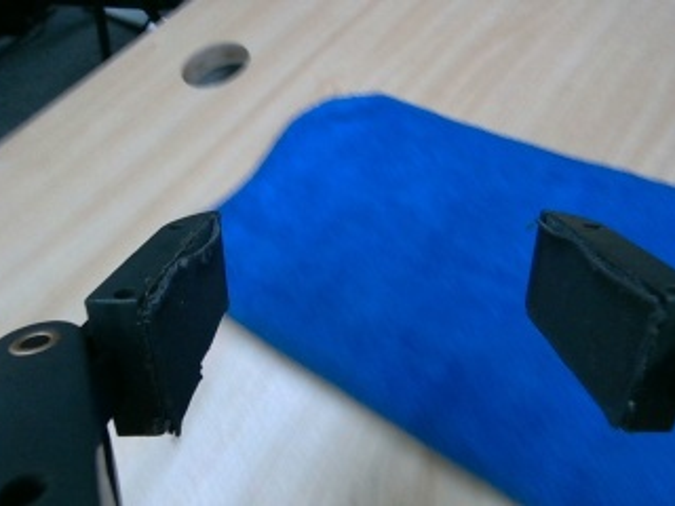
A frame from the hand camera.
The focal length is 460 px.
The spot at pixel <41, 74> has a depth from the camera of 161.4 cm.
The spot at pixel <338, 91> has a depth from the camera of 28.8 cm.
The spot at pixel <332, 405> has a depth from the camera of 18.4 cm.
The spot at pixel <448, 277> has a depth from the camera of 20.3 cm.
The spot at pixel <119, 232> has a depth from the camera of 25.4 cm.
